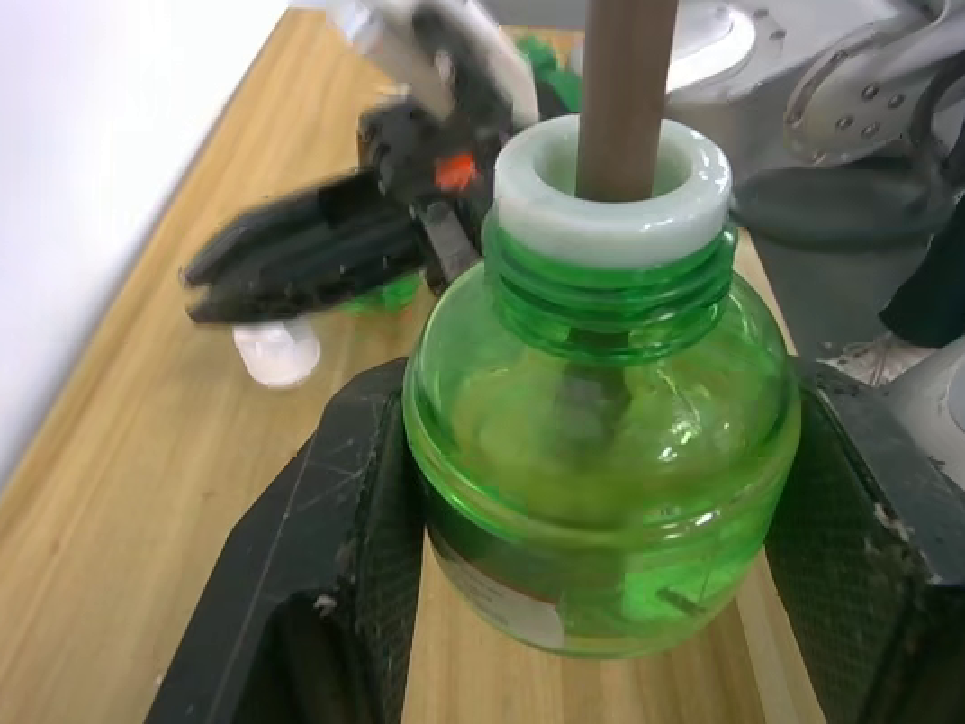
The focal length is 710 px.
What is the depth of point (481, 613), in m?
0.08
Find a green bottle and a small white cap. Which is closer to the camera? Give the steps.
Green bottle: pixel (602, 398), depth ≈ 6.6 cm
Small white cap: pixel (278, 350), depth ≈ 24.4 cm
Depths: 6.6 < 24.4
Closer: green bottle
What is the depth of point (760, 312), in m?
0.08
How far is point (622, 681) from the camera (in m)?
0.20
